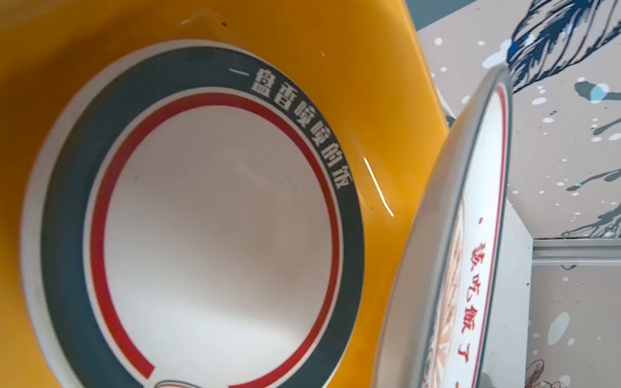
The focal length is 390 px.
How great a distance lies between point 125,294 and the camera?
0.511 feet

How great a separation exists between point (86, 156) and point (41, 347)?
0.062 meters

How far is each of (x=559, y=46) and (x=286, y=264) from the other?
1.136ft

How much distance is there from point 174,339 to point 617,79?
0.465 m

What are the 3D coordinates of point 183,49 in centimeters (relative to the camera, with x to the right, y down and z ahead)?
(-5.1, -5.5, 17.8)

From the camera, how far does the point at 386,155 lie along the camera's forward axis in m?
0.285

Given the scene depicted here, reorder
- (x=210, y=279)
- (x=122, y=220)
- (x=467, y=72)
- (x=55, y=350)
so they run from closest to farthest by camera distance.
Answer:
(x=55, y=350), (x=122, y=220), (x=210, y=279), (x=467, y=72)

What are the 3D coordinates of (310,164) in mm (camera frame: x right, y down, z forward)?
(2, -15, 233)

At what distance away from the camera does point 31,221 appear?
0.139 m

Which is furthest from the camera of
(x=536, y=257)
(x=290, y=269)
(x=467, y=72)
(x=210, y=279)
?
(x=536, y=257)

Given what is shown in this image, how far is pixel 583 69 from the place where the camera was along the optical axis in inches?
15.02

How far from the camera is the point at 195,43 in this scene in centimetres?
18.2

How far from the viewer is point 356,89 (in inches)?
10.19

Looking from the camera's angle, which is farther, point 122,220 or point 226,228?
point 226,228

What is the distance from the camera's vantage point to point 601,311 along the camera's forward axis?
632 millimetres

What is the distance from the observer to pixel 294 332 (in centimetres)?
21.3

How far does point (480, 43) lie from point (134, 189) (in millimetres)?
356

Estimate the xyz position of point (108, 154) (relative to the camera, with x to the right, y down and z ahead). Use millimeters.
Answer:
(-73, -12, 157)

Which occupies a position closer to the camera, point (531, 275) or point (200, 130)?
point (200, 130)

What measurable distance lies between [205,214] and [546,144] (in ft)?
1.587

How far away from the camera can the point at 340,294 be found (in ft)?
0.789

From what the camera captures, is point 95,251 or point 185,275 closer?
point 95,251

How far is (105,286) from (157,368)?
37 millimetres
